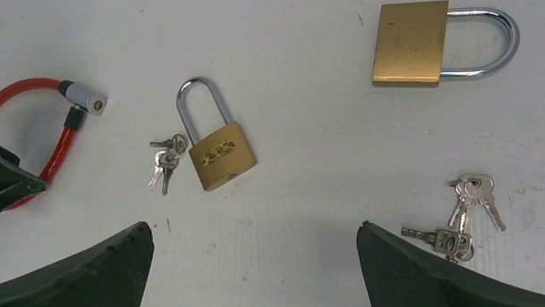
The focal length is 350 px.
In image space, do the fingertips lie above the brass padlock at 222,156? no
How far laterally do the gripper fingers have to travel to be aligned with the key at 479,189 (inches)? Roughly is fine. 6 in right
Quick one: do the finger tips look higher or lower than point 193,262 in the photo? higher
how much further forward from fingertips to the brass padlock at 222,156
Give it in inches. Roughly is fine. 6 in
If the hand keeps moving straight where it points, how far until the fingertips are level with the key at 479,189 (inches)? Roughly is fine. 3 in
